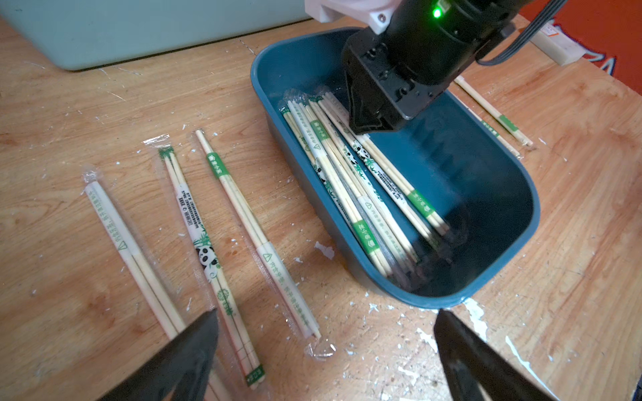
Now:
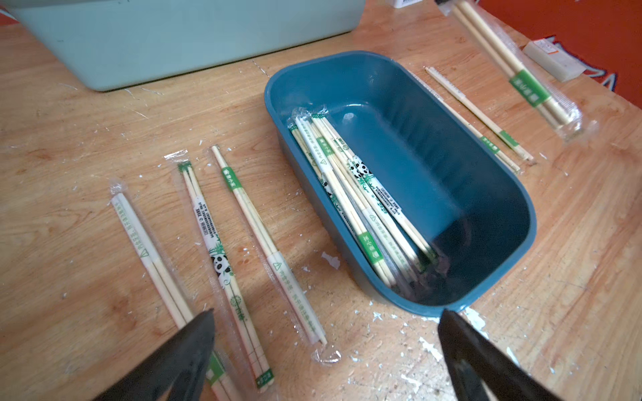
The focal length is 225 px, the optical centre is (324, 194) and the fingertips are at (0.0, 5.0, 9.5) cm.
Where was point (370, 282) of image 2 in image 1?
[366, 272]
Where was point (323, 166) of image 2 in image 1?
[317, 151]
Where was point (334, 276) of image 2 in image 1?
[328, 267]
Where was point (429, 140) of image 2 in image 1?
[426, 124]
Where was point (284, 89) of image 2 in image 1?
[273, 68]
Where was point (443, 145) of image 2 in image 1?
[441, 130]
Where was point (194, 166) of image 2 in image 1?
[177, 152]
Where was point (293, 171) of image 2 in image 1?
[284, 157]
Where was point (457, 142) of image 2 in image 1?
[457, 125]
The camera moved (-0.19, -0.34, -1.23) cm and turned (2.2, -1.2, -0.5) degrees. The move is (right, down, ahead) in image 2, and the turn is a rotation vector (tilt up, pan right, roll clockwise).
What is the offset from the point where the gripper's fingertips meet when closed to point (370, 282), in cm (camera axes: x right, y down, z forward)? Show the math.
Match in image 1: (366, 272)
Lens distortion: small
Without the rotation = (366, 272) rotated by (-2.2, 1.2, 0.5) degrees = (371, 283)
Disparity in x = 371 - 370 = 1 px, too small to triangulate
Depth ≈ 14.1 cm
Right of the camera ≈ 2.9 cm
Down from the camera ≈ 5.2 cm
From the fingertips = (right, down, depth) - fingertips = (2.9, 5.2, 14.1) - (0.0, 5.0, 9.5) = (2.9, 0.2, 4.6) cm
Between the fingers? no
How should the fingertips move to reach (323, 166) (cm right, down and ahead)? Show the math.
Match in image 1: (317, 151)
Lens distortion: small
Without the rotation = (317, 151) rotated by (-2.2, 1.2, 0.5) degrees = (322, 160)
Disparity in y = 160 - 166 = -6 px, too small to triangulate
Depth ≈ 23.8 cm
Right of the camera ≈ 0.0 cm
Down from the camera ≈ -2.8 cm
From the fingertips = (right, down, depth) - fingertips = (0.0, -2.8, 23.8) - (0.0, 5.0, 9.5) = (0.0, -7.8, 14.3) cm
Between the fingers? no
